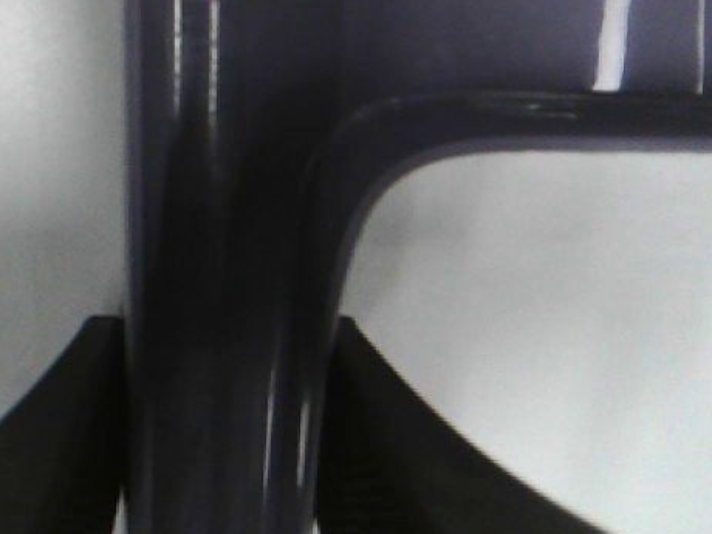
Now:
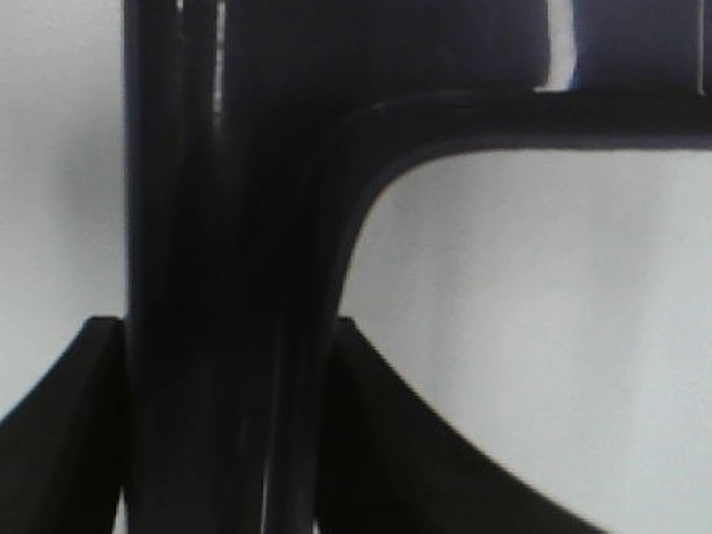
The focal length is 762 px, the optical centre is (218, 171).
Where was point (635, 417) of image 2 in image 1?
out of view
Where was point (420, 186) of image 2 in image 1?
hidden
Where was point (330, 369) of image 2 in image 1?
on the gripper
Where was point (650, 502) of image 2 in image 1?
out of view
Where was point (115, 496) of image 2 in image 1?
on the gripper
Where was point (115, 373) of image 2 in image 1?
on the gripper
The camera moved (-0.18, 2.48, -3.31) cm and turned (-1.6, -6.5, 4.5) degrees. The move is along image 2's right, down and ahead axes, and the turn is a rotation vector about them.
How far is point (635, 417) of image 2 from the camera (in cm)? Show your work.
Same point in image 1: out of view, so can't triangulate
Depth by eye ~ 19.3 cm
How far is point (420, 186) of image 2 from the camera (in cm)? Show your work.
Same point in image 1: hidden, so can't triangulate
Depth by eye ~ 17.0 cm
